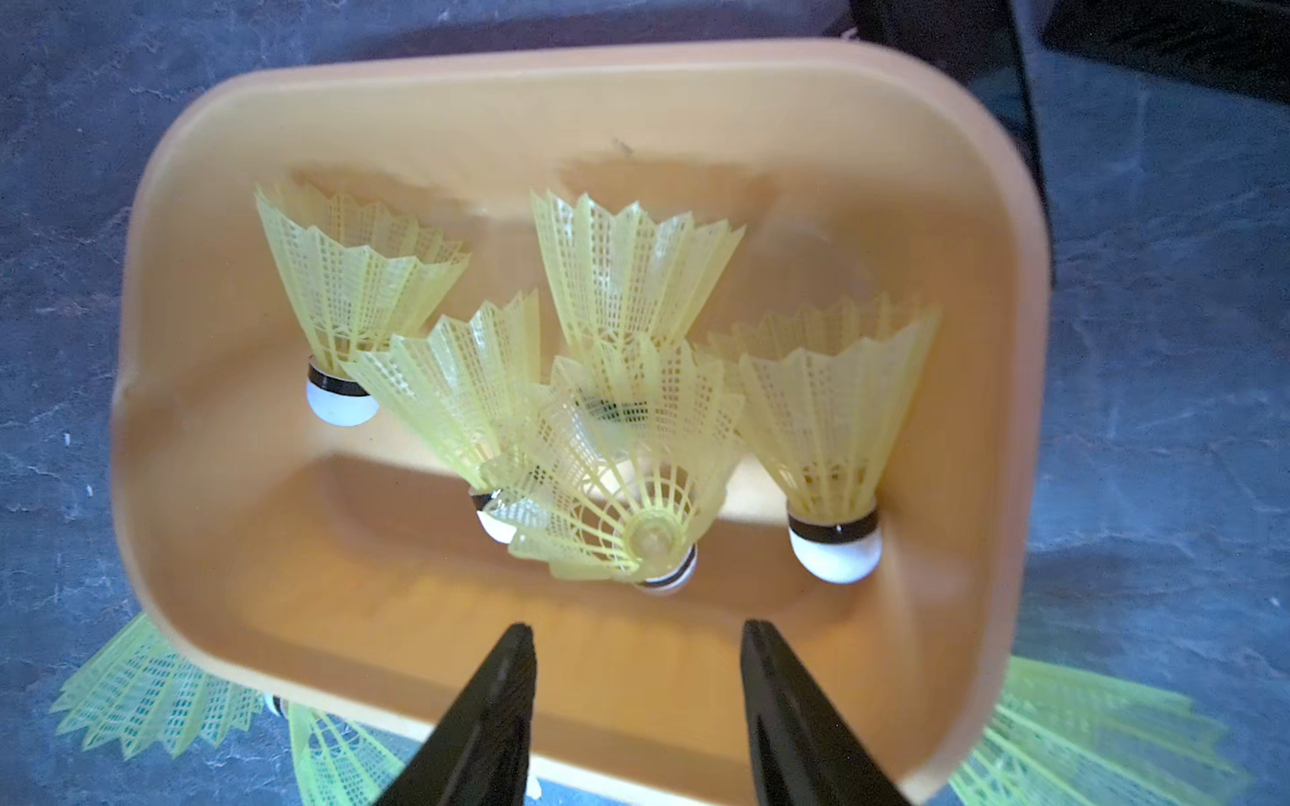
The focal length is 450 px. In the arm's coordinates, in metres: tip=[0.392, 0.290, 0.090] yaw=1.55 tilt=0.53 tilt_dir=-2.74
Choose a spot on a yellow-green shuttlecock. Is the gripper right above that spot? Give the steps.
Yellow-green shuttlecock: at (633, 273)
Where the gripper would land: (683, 552)
Offset right in the picture ~ -0.008 m
Offset up in the picture ~ 0.081 m
Picture right, in the arm's axes = (cos(yaw), sin(yaw)) = (cos(1.55), sin(1.55)) = (0.021, 1.000)
Picture up, in the arm's axes = (-sin(yaw), cos(yaw)) = (-1.000, 0.021)
Move = offset right * picture right + offset up * picture up = -0.008 * (0.021, 1.000) + 0.081 * (-1.000, 0.021) = (-0.081, -0.006) m
New position = tip + move = (0.392, 0.290) + (-0.081, -0.006) = (0.311, 0.284) m
Distance to move = sqrt((-0.081)**2 + (-0.006)**2) = 0.081 m
Lined up (within 0.02 m)? 0.081 >= 0.02, so no
